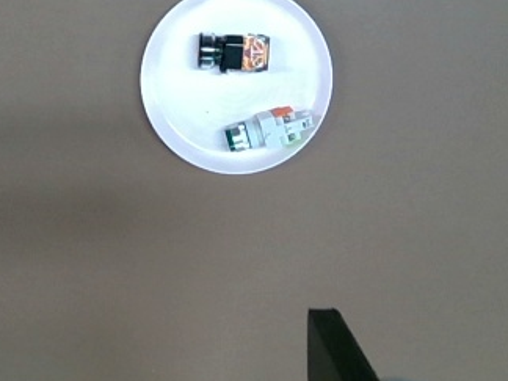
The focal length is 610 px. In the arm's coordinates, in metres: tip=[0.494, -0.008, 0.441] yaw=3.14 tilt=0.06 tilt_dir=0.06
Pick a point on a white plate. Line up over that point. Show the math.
White plate: at (190, 102)
Where the gripper would land: (181, 107)
Offset right in the image ≈ 0.008 m
Offset up in the image ≈ 0.005 m
Image right, in the arm's axes = (cos(yaw), sin(yaw)) = (cos(3.14), sin(3.14)) = (-1.000, 0.002)
Image up, in the arm's axes = (-sin(yaw), cos(yaw)) = (-0.002, -1.000)
Move = offset right × image right + offset up × image up = 0.008 × (-1.000, 0.002) + 0.005 × (-0.002, -1.000) = (-0.008, -0.005) m
Target = tip + move = (0.494, -0.008) + (-0.008, -0.005) = (0.486, -0.013) m
Distance to move = √((-0.008)² + (-0.005)²) = 0.009 m
Lined up before the move (within 0.02 m)? 0.009 < 0.02, so yes
